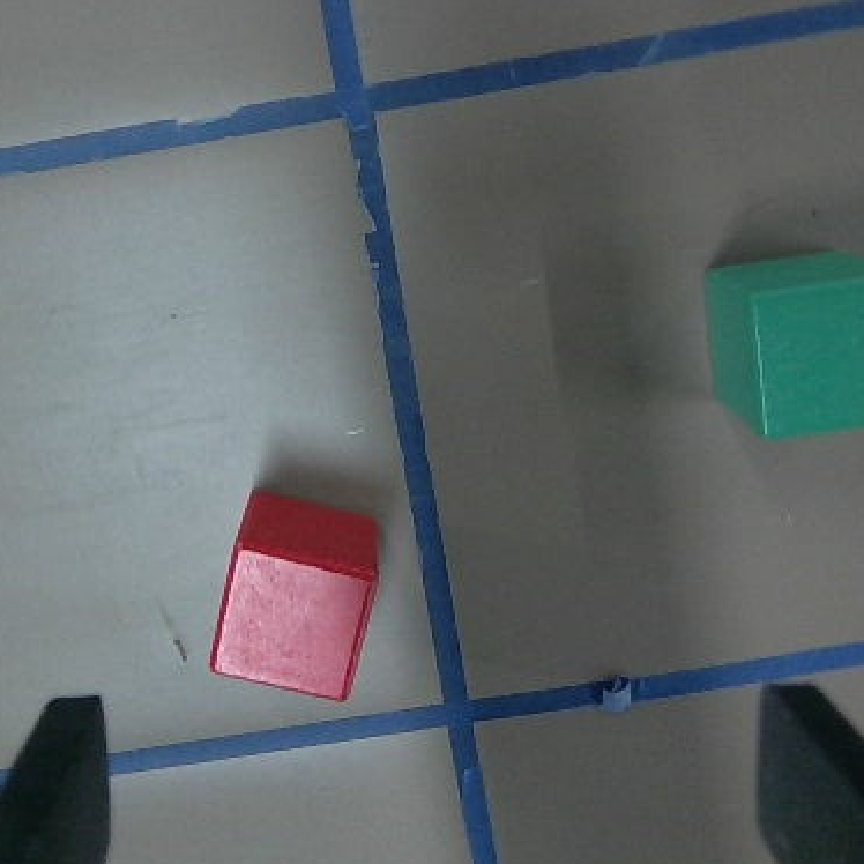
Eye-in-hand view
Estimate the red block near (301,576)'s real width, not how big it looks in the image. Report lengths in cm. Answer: 5.0 cm
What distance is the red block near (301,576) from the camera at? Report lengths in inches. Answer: 14.1 in
